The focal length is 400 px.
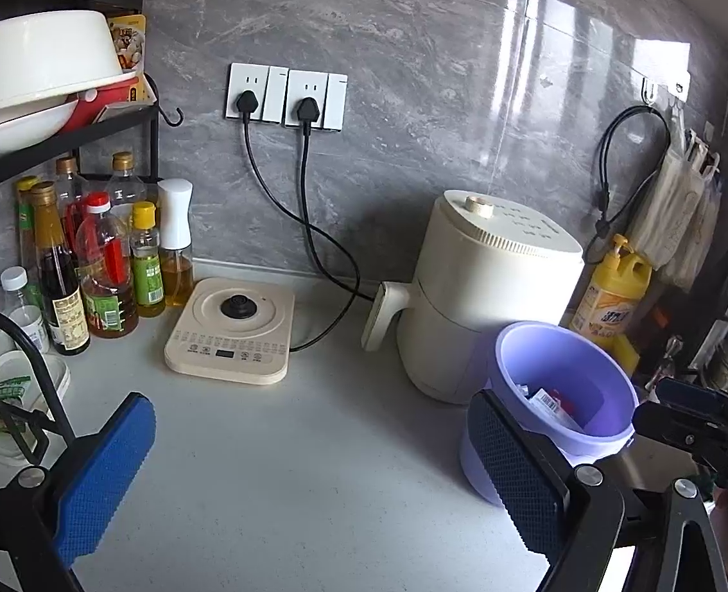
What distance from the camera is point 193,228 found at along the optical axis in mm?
625

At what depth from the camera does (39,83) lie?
18.0 cm

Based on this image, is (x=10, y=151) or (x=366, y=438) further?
(x=366, y=438)

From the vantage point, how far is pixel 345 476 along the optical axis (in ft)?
1.381

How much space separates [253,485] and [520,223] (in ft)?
1.506

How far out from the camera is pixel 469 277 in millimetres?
454

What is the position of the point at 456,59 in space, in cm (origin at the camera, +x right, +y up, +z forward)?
(15.2, 35.4, 51.3)

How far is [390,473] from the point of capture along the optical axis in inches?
17.14

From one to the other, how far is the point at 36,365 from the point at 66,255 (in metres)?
0.233

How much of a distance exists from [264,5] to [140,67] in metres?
0.205

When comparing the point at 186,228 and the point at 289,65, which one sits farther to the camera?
the point at 186,228

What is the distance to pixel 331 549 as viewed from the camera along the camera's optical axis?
1.110 feet

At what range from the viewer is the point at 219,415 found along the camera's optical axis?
0.452 meters

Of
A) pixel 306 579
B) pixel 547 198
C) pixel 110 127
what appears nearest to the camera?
pixel 306 579

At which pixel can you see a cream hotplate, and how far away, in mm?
(233,333), 545 mm

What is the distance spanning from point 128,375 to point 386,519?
1.239ft

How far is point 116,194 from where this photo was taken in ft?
1.597

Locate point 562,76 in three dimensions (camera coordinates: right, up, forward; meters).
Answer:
(0.346, 0.356, 0.528)
